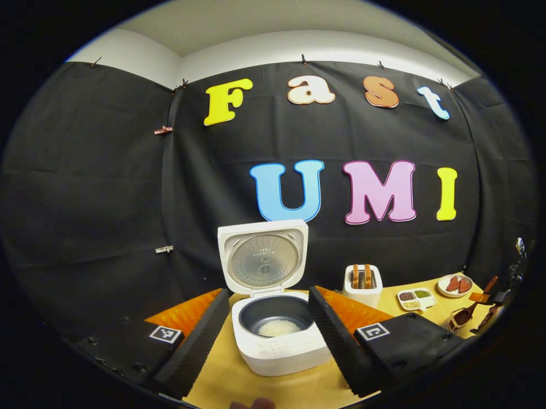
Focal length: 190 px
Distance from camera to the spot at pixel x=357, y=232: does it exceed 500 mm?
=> yes
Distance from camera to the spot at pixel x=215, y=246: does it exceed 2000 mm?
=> no
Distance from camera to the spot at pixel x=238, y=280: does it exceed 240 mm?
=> yes
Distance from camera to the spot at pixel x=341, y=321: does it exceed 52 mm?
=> yes
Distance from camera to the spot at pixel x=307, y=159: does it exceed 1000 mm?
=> no
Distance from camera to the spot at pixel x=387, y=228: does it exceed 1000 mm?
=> no
